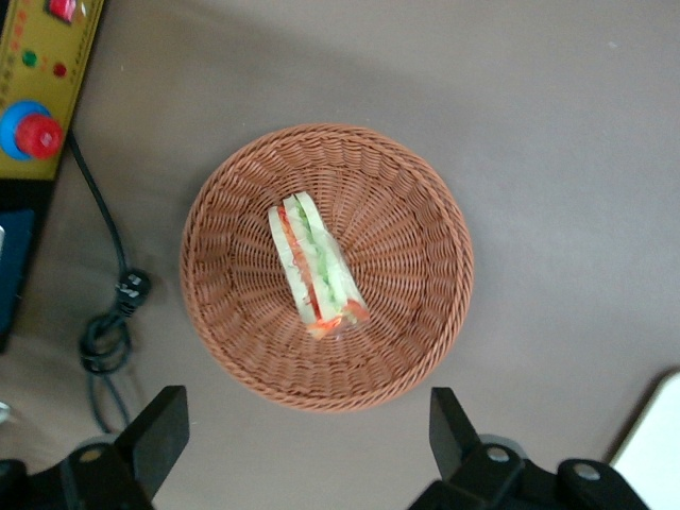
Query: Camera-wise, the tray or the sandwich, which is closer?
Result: sandwich
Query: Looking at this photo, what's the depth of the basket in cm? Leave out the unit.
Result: 43.5
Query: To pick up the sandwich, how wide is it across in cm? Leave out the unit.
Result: 5.5
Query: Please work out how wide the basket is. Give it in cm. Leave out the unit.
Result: 29.2
